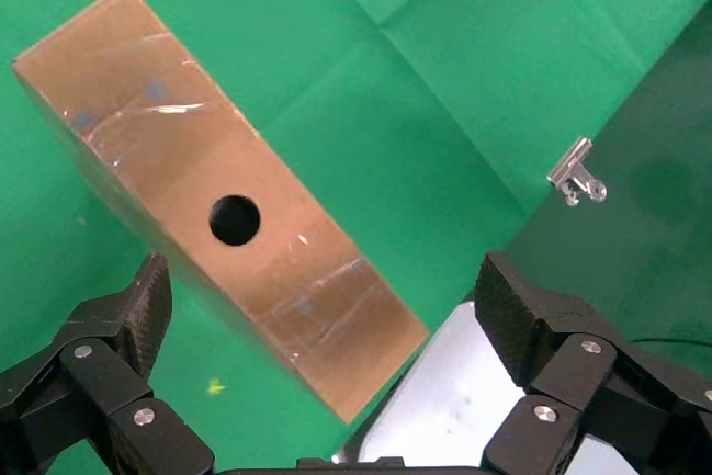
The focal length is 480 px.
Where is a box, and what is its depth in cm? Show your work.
Location: (176, 160)
Endpoints: (60, 27), (376, 392)
Span in pixels = √((376 - 60)² + (392 - 27)²) = 483 px
Actual span ≈ 18.5 cm
Distance from the camera = focal length · actual span / span in pixels = 480 · 18.5 / 483 = 18.4 cm
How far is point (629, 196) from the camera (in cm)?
63.9
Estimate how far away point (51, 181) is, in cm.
37.5
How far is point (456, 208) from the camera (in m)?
0.51
